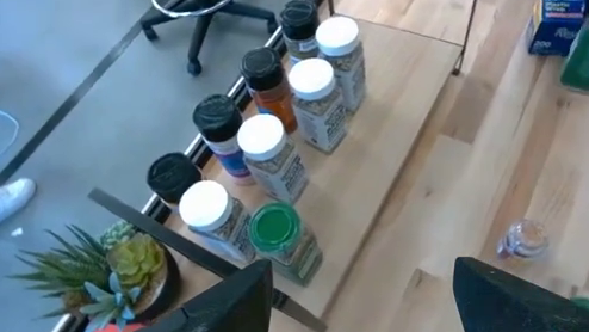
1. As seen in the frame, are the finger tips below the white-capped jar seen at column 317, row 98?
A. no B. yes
B
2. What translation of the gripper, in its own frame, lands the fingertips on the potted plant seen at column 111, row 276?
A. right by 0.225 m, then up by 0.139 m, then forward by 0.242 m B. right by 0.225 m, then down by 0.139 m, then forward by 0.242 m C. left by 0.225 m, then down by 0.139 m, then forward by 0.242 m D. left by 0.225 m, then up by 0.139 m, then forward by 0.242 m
C
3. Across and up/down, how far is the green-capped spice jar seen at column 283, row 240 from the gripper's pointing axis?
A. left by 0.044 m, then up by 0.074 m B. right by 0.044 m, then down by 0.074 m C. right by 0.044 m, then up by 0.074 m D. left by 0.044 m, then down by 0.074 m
D
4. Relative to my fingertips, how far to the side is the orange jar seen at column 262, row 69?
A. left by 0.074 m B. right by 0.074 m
A
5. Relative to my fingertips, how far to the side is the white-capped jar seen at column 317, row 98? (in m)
Left by 0.018 m.
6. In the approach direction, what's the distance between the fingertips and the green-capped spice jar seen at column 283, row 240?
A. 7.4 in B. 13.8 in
A
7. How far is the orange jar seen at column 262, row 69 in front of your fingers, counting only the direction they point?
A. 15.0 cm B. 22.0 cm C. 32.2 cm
C
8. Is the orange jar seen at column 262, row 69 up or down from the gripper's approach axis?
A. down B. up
B
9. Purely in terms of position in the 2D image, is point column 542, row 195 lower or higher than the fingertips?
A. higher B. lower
A
